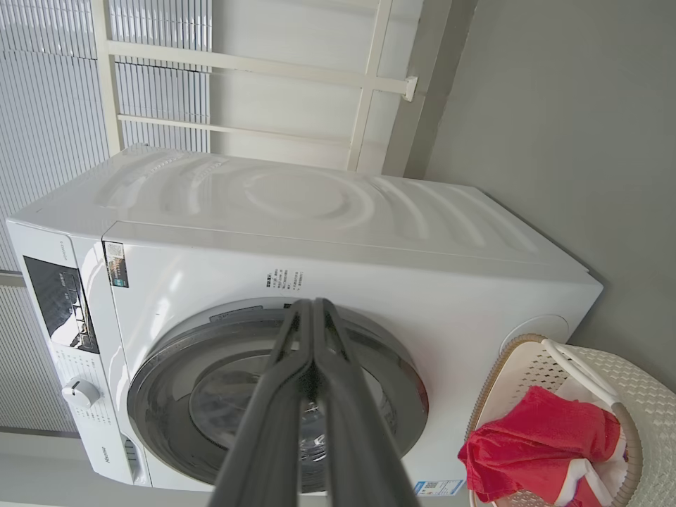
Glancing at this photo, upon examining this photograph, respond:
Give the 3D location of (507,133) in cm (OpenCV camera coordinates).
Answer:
(40.1, -28.5, 88.7)

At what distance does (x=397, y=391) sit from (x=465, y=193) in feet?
1.808

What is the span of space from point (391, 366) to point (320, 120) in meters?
1.162

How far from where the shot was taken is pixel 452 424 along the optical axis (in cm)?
67.5

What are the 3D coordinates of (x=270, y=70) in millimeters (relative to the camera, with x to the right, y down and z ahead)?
(-245, -659, 1272)

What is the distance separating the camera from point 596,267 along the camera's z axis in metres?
0.597

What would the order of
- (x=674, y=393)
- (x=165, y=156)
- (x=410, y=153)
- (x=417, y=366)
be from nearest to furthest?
1. (x=674, y=393)
2. (x=417, y=366)
3. (x=165, y=156)
4. (x=410, y=153)

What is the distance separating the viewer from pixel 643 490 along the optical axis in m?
0.347

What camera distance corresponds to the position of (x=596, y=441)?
0.463 meters

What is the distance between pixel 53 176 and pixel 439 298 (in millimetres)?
1698

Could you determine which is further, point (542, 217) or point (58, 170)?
point (58, 170)

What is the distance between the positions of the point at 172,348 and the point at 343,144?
3.967 feet

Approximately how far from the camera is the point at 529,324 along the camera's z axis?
567 millimetres

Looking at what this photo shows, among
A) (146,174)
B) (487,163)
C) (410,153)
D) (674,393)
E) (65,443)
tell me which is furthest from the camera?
(65,443)

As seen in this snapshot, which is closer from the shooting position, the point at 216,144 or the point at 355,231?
the point at 355,231

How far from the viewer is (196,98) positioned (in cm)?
134.6

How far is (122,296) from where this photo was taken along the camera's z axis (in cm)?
46.7

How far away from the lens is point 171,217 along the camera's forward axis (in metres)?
0.515

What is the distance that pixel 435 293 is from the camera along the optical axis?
0.521 m

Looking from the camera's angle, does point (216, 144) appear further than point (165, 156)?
Yes

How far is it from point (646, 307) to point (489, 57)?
778mm

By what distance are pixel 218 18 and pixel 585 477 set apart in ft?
5.179

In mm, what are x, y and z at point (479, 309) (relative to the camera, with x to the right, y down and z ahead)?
(213, 87, 544)
